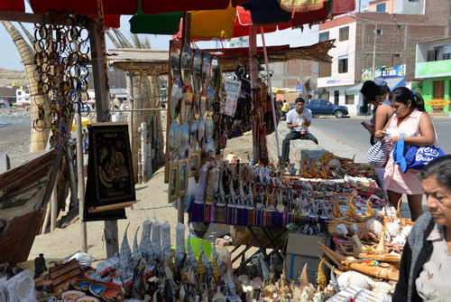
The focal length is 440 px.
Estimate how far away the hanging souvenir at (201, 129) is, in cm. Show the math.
Opposite edges: (201, 117), (201, 139)
Real span ≈ 21.8 cm
Span in the image = 139 − 117 = 22 px
Distance = focal length × real span ÷ span in the image = 440 × 21.8 ÷ 22 = 436.0 cm
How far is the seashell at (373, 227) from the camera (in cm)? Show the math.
Opposite edges: (367, 221), (382, 231)
Real span ≈ 14.0 cm
Span in the image = √((382 − 367)² + (231 − 221)²) = 18 px
Distance = focal length × real span ÷ span in the image = 440 × 14.0 ÷ 18 = 342.2 cm
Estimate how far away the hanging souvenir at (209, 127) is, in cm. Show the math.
Opposite edges: (209, 116), (209, 141)
Real span ≈ 26.0 cm
Span in the image = 141 − 116 = 25 px
Distance = focal length × real span ÷ span in the image = 440 × 26.0 ÷ 25 = 457.6 cm
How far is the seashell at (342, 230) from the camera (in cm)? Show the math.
Opposite edges: (334, 231), (348, 231)
Real span ≈ 11.2 cm
Span in the image = 348 − 334 = 14 px
Distance = focal length × real span ÷ span in the image = 440 × 11.2 ÷ 14 = 352.0 cm
